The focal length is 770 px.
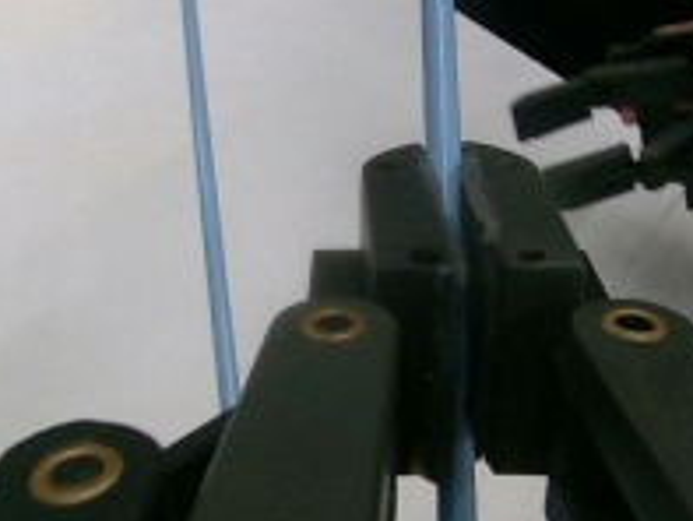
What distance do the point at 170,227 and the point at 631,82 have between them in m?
0.235

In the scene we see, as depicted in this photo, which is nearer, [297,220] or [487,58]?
[297,220]

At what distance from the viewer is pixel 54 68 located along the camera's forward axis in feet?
1.357

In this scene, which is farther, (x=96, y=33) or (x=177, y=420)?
(x=96, y=33)

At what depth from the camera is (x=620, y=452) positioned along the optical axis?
6.4 centimetres

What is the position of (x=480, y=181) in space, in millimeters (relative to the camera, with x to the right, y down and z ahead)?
(18, -11, 102)

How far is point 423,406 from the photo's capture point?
3.42 inches

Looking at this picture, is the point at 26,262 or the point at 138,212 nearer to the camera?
the point at 26,262

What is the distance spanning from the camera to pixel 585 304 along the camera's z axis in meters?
0.081

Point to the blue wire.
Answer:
[437,68]

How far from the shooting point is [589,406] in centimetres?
7.1

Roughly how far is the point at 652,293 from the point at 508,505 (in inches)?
6.78

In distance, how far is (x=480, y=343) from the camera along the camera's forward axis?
0.289ft

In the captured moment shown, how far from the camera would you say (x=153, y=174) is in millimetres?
381

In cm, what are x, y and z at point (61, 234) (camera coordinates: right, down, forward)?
(-12.4, -1.1, 34.1)

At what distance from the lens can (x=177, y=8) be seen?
48.4 cm

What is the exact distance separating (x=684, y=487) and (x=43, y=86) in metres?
0.406

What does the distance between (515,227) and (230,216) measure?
0.972 ft
